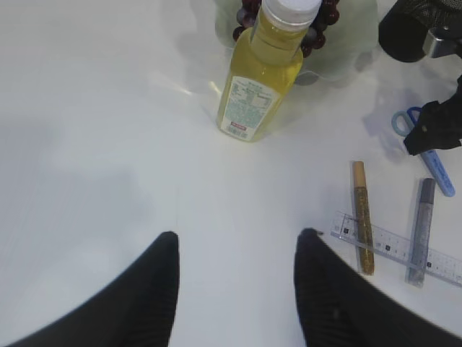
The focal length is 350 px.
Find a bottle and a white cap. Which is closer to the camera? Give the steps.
Bottle: pixel (267, 61), depth ≈ 29.2 cm
White cap: pixel (289, 14), depth ≈ 24.7 cm
Compare the depths: 24.7 < 29.2
Closer to the camera: white cap
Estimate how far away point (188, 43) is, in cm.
45.9
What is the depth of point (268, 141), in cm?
43.1
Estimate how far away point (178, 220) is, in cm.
38.3
